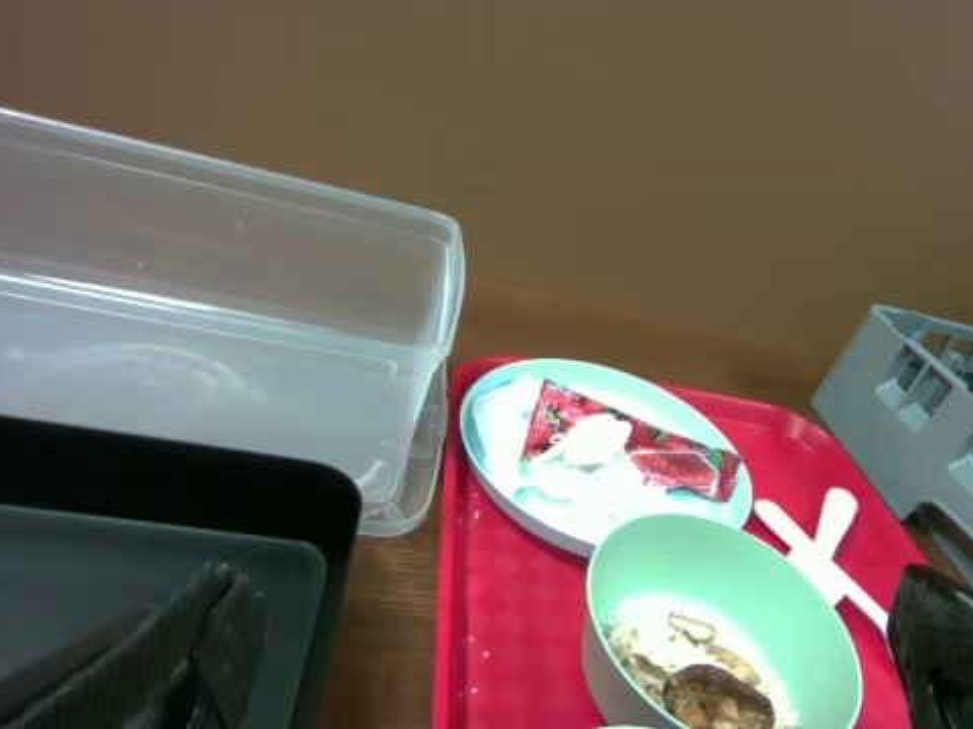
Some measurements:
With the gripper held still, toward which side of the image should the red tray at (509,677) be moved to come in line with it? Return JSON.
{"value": "right"}

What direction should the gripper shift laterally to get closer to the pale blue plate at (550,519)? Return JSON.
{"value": "left"}

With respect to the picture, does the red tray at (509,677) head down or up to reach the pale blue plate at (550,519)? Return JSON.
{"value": "up"}

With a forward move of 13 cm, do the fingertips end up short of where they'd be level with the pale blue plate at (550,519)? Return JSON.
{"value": true}

